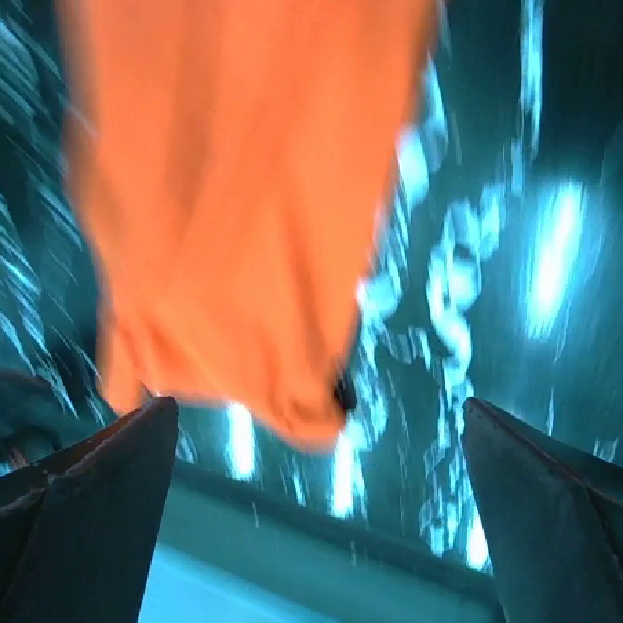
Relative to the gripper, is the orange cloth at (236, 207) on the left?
Yes.
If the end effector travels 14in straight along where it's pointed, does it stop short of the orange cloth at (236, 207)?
No.
